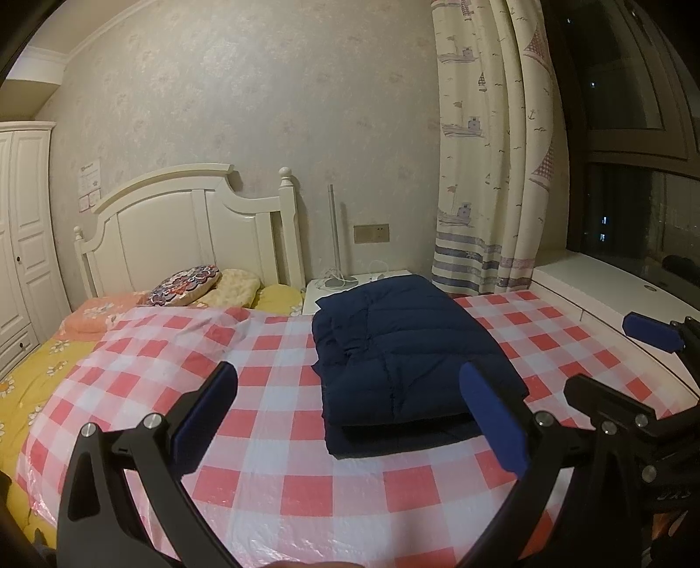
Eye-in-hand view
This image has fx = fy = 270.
In this photo, of point [365, 516] and point [409, 252], the more distant one is point [409, 252].
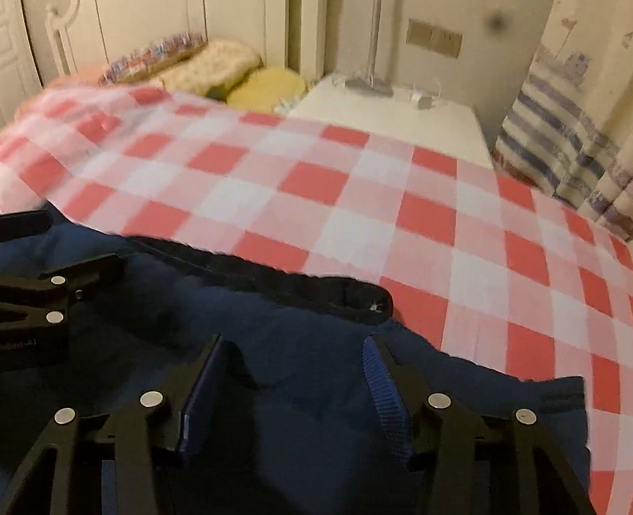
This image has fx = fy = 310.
In this photo, of point [93, 299] and point [466, 263], the more distant one is point [466, 263].
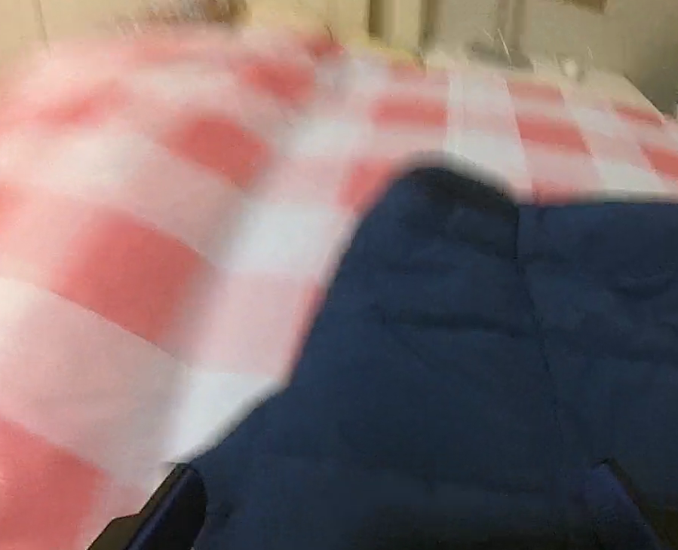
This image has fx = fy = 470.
In this photo, of point [454, 19] and point [225, 209], the more distant one is point [454, 19].
